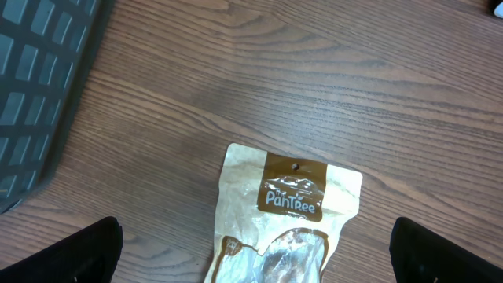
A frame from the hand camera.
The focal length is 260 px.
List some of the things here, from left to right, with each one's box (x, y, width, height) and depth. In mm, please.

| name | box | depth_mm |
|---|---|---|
| gray plastic basket | [0, 0, 113, 213] | 202 |
| clear plastic food bag | [205, 144, 157, 139] | 264 |

